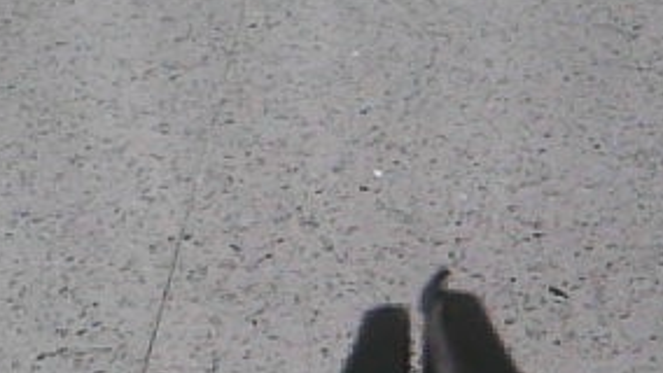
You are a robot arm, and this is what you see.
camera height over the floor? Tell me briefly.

It's 0.270 m up.

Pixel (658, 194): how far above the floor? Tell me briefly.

Its height is 0.000 m.

